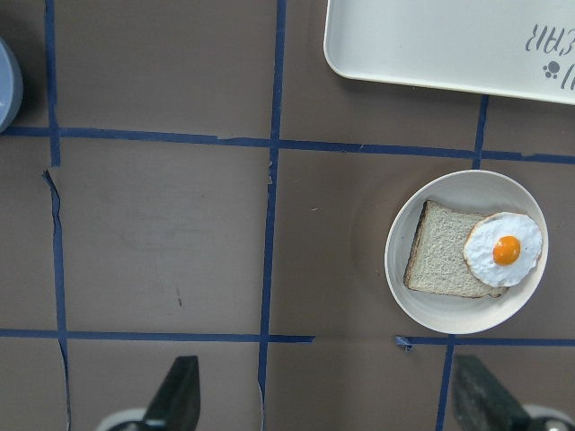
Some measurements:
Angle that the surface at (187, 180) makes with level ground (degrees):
0
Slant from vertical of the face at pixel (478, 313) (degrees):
55
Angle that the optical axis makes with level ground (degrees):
79
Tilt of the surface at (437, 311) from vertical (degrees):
62
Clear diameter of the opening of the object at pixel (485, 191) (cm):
19
